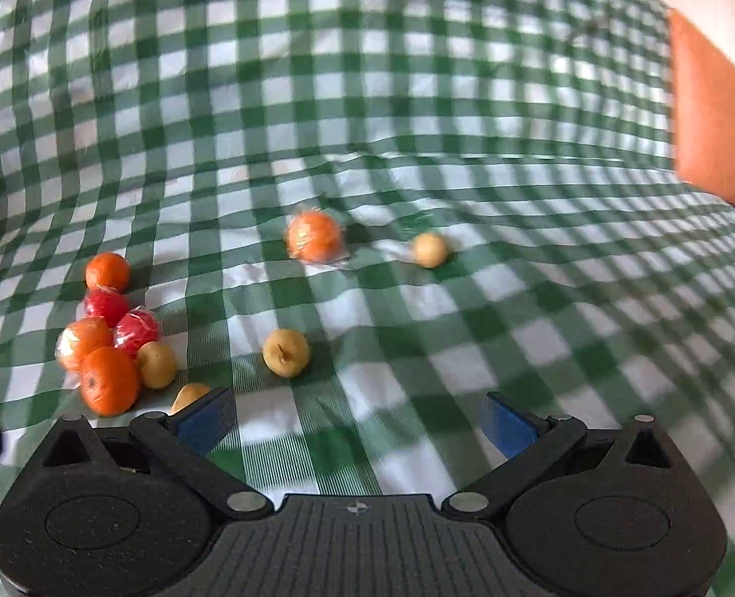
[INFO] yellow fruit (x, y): <286, 353>
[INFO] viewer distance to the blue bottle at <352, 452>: not visible
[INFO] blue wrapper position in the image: not in frame
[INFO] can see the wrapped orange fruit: yes
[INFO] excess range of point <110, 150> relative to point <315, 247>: 3.2 inches
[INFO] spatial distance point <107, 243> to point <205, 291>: 5.5 inches
